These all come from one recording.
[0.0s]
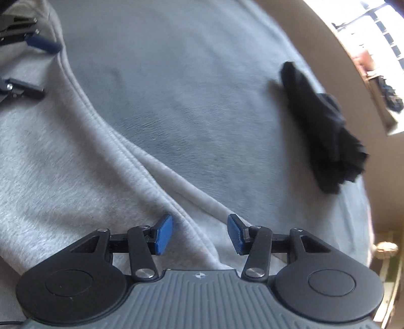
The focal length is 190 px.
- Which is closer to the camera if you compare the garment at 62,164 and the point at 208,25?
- It looks like the garment at 62,164 is nearer.
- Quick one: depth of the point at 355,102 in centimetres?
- Around 76.1cm.
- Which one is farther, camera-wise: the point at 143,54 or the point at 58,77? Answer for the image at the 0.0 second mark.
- The point at 143,54.
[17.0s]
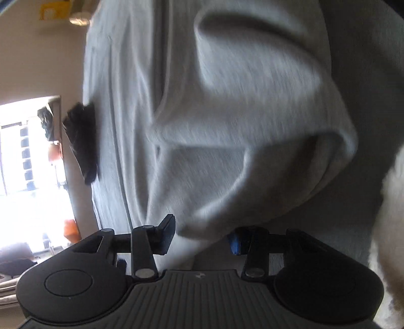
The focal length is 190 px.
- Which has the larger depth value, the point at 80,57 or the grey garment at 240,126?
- The farther one is the point at 80,57.
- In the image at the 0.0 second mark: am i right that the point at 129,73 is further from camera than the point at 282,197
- no
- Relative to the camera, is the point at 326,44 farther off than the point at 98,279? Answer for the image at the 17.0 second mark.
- yes
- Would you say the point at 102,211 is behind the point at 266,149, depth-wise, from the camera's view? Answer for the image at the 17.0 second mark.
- yes
